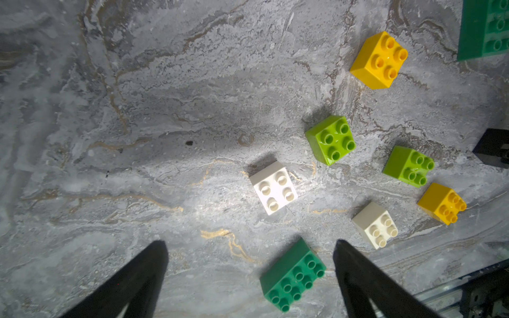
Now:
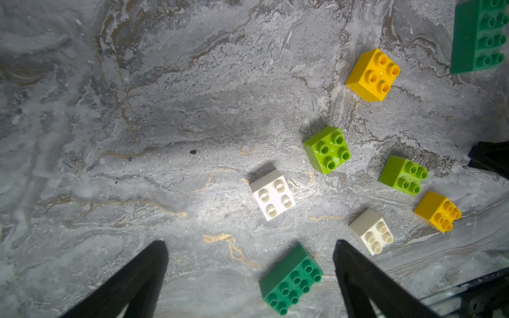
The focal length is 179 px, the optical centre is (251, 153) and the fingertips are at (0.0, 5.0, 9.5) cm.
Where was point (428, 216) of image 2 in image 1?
[433, 209]
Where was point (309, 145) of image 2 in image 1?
[312, 134]
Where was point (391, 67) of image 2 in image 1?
[398, 51]
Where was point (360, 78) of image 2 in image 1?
[366, 63]
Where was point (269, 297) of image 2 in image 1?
[270, 294]
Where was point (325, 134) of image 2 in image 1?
[330, 123]
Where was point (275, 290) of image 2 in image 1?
[276, 286]
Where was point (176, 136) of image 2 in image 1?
[171, 126]
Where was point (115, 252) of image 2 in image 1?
[107, 250]
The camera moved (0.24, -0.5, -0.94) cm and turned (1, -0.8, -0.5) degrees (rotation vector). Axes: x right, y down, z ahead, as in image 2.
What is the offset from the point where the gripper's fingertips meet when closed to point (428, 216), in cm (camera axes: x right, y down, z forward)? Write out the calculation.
In image 1: (433, 209)
Lens distortion: small
With the camera's turn undone = (433, 209) rotated by (-1, 0.8, 0.5) degrees = (439, 215)
Disparity in x = 439 - 428 = 11 px
Pixels from centre = 439 - 251 = 188 px
Depth = (focal length * move right - pixels from centre * move ahead) / disparity = (179 * 0.24 - 188 * (-0.94)) / 11 = (42.96 - (-176.72)) / 11 = 219.68 / 11 = 20.0 cm
Right of the camera ≈ 19.8 cm
Down from the camera ≈ 6.7 cm
Offset = (right, down, depth) - fingertips = (19.8, 6.7, 20.0) - (0.0, 5.0, 9.5) = (19.8, 1.7, 10.5) cm
Between the fingers? no
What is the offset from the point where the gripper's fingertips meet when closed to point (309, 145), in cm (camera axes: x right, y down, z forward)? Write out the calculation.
In image 1: (312, 134)
Lens distortion: small
With the camera's turn undone = (312, 134) rotated by (-1, 0.8, 0.5) degrees = (315, 138)
Disparity in y = 138 - 145 = -7 px, too small to triangulate
Estimated depth ≈ 16.9 cm
Right of the camera = (x - centre x) * depth / focal length = (309 - 251) * 16.9 / 179 = 5.5 cm
Down from the camera = (y - centre y) * depth / focal length = (145 - 153) * 16.9 / 179 = -0.8 cm
Offset = (right, down, depth) - fingertips = (5.5, -0.8, 16.9) - (0.0, 5.0, 9.5) = (5.5, -5.8, 7.4) cm
Between the fingers? no
